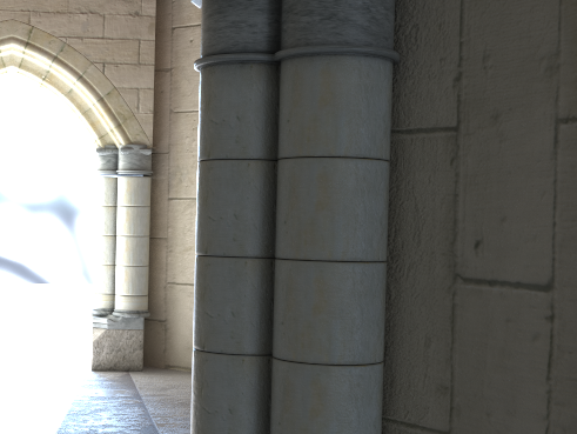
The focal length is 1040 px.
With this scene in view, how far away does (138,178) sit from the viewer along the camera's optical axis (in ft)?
26.3

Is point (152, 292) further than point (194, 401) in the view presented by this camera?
Yes

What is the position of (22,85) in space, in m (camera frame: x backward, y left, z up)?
(-9.67, 2.50, 1.25)

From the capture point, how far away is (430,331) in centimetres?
242

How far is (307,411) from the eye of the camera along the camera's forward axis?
2.35 metres

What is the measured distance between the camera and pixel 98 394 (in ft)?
22.4

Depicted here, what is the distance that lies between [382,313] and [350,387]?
19 cm

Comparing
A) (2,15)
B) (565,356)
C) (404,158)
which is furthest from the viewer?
(2,15)

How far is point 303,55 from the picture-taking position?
2.38 m

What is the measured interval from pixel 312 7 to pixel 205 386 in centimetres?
92

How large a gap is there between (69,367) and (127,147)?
179cm

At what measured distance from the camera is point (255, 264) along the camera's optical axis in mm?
2471

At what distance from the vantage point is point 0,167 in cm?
961

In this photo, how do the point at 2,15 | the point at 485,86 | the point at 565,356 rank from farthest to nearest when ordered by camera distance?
the point at 2,15 → the point at 485,86 → the point at 565,356

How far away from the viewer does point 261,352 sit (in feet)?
8.12

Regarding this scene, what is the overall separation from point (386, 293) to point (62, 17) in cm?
600

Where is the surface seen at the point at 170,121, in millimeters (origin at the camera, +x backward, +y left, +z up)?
(-8257, 934, 757)

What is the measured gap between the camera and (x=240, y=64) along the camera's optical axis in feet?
8.13

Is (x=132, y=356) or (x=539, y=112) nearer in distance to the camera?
(x=539, y=112)

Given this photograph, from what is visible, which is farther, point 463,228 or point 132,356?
point 132,356

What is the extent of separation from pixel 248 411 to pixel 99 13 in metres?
6.04

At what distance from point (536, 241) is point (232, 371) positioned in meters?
0.76

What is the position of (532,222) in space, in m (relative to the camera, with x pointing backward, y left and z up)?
(-2.22, -0.50, -0.01)
